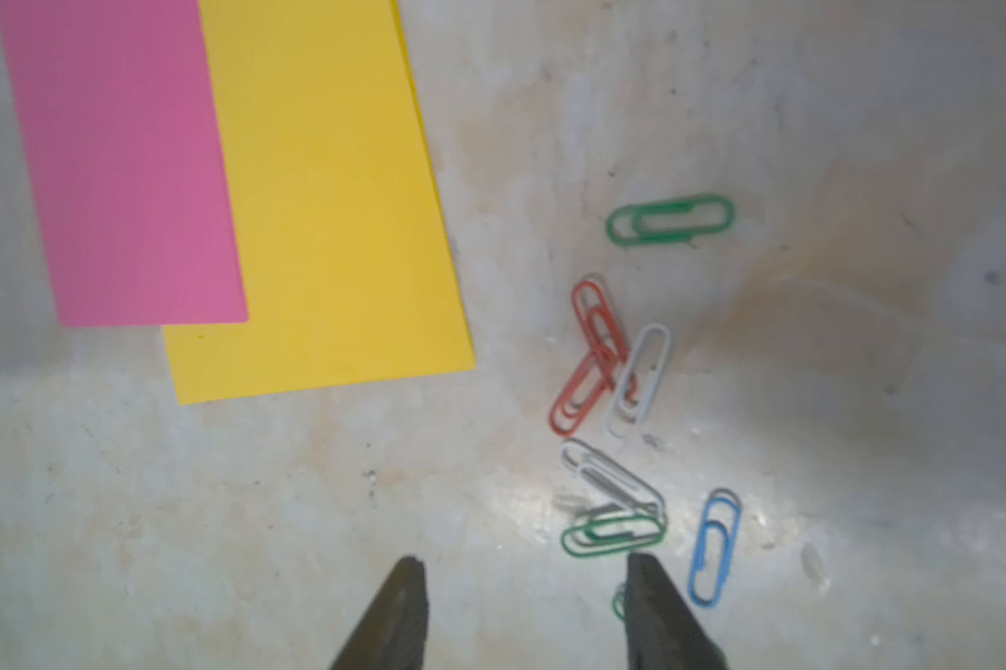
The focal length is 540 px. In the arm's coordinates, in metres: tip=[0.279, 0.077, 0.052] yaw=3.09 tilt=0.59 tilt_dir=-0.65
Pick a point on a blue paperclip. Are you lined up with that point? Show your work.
Blue paperclip: pixel (724, 495)
Where the gripper would land: (619, 458)
Error right in the picture ≈ 0.025 m
Error up in the picture ≈ -0.003 m
Picture right, in the arm's axes = (cos(yaw), sin(yaw)) = (cos(3.09), sin(3.09)) = (-0.999, 0.052)
Picture up, in the arm's axes = (-sin(yaw), cos(yaw)) = (-0.052, -0.999)
Move = error right × picture right + error up × picture up = 0.025 × (-0.999, 0.052) + (-0.003) × (-0.052, -0.999) = (-0.025, 0.004) m
Goal = tip + move = (0.279, 0.077) + (-0.025, 0.004) = (0.254, 0.081) m
Length of the move = √((-0.025)² + 0.004²) = 0.025 m
Lined up (within 0.02 m)? 0.025 ≥ 0.02, so no
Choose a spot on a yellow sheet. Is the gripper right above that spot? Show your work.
Yellow sheet: pixel (337, 213)
Where the gripper would land: (619, 458)
Error right in the picture ≈ -0.088 m
Error up in the picture ≈ 0.053 m
Picture right, in the arm's axes = (cos(yaw), sin(yaw)) = (cos(3.09), sin(3.09)) = (-0.999, 0.052)
Picture up, in the arm's axes = (-sin(yaw), cos(yaw)) = (-0.052, -0.999)
Move = error right × picture right + error up × picture up = -0.088 × (-0.999, 0.052) + 0.053 × (-0.052, -0.999) = (0.085, -0.058) m
Goal = tip + move = (0.279, 0.077) + (0.085, -0.058) = (0.364, 0.019) m
Length of the move = √(0.085² + (-0.058)²) = 0.103 m
Lined up (within 0.02 m)? 0.103 ≥ 0.02, so no
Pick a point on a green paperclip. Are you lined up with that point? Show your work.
Green paperclip: pixel (654, 210)
Where the gripper would land: (619, 458)
Error right in the picture ≈ 0.008 m
Error up in the picture ≈ 0.056 m
Picture right, in the arm's axes = (cos(yaw), sin(yaw)) = (cos(3.09), sin(3.09)) = (-0.999, 0.052)
Picture up, in the arm's axes = (-sin(yaw), cos(yaw)) = (-0.052, -0.999)
Move = error right × picture right + error up × picture up = 0.008 × (-0.999, 0.052) + 0.056 × (-0.052, -0.999) = (-0.011, -0.056) m
Goal = tip + move = (0.279, 0.077) + (-0.011, -0.056) = (0.268, 0.021) m
Length of the move = √((-0.011)² + (-0.056)²) = 0.057 m
Lined up (within 0.02 m)? 0.057 ≥ 0.02, so no
